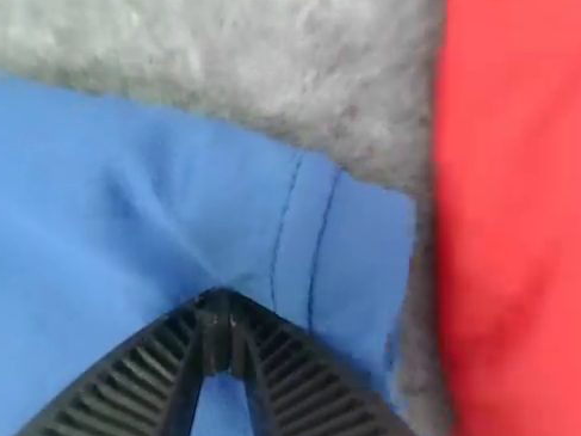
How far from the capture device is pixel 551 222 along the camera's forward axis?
11.3 centimetres

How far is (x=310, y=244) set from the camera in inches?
4.89

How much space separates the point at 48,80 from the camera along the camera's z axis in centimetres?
11.9

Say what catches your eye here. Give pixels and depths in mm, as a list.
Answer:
- red shirt [543, 207]: 114 mm

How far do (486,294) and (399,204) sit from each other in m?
0.027

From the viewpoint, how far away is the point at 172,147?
0.396 ft

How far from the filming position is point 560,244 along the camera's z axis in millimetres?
113

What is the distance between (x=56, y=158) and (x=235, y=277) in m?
0.048

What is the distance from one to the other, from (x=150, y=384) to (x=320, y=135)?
67 mm

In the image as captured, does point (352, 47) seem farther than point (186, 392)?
Yes

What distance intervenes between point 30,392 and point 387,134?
0.338 feet

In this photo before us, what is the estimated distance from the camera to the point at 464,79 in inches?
4.67

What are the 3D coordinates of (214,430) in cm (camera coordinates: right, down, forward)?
(-1.8, 5.1, 12.9)

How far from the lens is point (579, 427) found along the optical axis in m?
0.110

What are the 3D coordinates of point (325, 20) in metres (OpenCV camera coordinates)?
(0.008, -0.046, 0.126)

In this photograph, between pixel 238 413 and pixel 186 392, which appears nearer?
pixel 186 392

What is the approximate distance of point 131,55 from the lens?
0.400 ft
